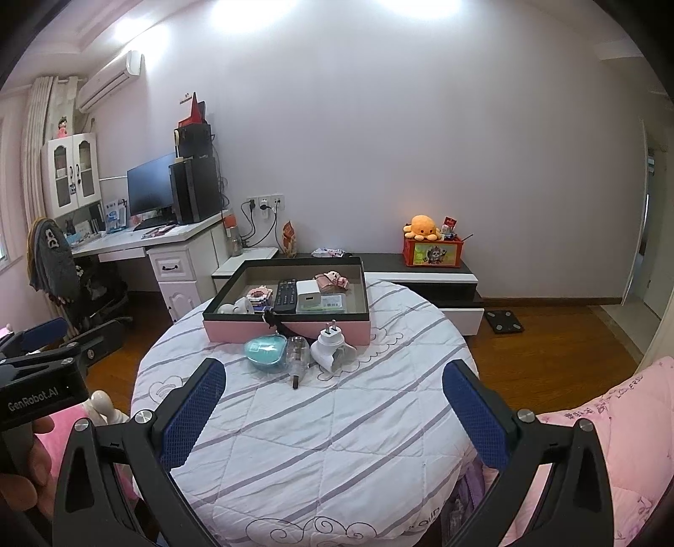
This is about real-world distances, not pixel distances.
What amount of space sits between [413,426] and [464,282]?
3.893 ft

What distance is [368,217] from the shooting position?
60.76 inches

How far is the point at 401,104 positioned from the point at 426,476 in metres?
1.632

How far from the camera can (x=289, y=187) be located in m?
1.501

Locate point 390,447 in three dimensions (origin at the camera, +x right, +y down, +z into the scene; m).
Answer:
(0.065, 0.177, 0.245)

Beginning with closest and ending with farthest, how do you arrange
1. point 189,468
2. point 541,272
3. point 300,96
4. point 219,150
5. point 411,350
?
point 189,468, point 411,350, point 300,96, point 219,150, point 541,272

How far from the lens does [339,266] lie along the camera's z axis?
23.78 inches

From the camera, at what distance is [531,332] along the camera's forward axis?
1.394 metres

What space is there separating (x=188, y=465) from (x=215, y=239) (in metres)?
1.400

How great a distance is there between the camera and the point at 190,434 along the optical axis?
7.0 centimetres

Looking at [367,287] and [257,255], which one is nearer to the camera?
[367,287]

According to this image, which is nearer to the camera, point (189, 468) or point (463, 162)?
point (189, 468)

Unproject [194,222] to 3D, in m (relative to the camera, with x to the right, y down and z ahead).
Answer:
(-0.780, -0.376, 1.298)

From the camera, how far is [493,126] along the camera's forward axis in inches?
45.44

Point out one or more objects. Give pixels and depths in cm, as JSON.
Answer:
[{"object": "striped white quilted cloth", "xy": [320, 429], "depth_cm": 27.5}, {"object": "low dark cabinet", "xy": [386, 264], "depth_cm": 147.6}, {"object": "orange plush octopus", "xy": [421, 227], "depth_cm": 133.6}]

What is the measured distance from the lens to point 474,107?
3.670 feet

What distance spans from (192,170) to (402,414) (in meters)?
1.461

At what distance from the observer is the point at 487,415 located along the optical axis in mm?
68
